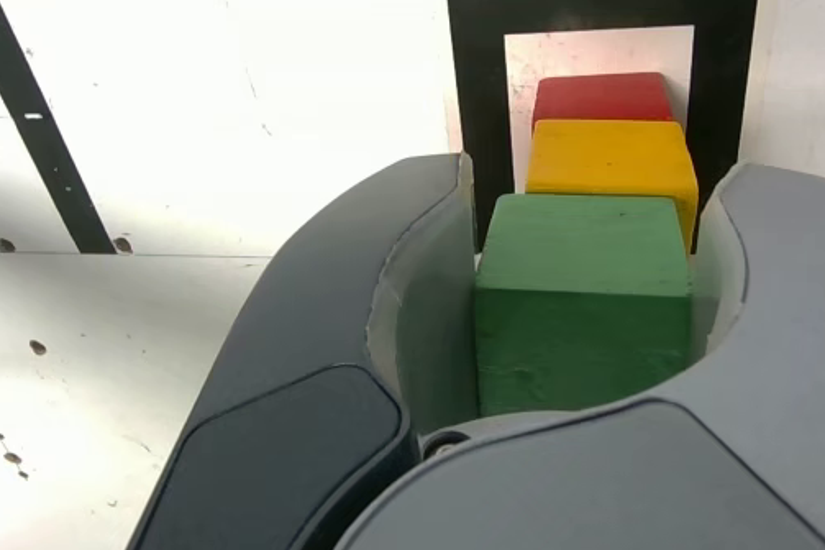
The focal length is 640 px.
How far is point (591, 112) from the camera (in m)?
0.194
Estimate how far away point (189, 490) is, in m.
0.064
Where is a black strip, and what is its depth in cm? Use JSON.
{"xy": [17, 89], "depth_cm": 25.7}
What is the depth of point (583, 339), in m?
0.116
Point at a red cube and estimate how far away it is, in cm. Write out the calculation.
Location: (602, 97)
Opposite edges: (535, 99), (669, 97)
Apparent span = sqrt((669 - 535)^2 + (99 - 97)^2) = 134 px
Physical span: about 4.2 cm
Distance from the camera = focal length * physical span / apparent span = 640 * 4.2 / 134 = 20.1 cm
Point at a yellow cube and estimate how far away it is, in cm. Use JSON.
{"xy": [610, 161], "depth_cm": 15.9}
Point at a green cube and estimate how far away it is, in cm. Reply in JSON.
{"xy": [583, 293], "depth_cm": 11.3}
